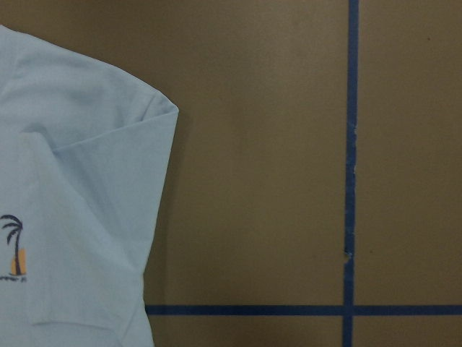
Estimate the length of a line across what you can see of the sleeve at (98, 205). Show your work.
Actual span ~ 13.0 cm
Edges: (22, 196), (157, 212)
Apparent span = sqrt((157 - 22)**2 + (212 - 196)**2) = 136 px
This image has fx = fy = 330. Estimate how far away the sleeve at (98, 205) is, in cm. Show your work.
Distance from the camera = focal length * actual span / apparent span = 330 * 13.0 / 136 = 31.5 cm
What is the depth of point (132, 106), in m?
0.320
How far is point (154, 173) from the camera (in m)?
0.319
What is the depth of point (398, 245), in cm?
32.3
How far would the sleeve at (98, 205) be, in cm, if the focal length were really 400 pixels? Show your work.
Distance from the camera = focal length * actual span / apparent span = 400 * 13.0 / 136 = 38.2 cm
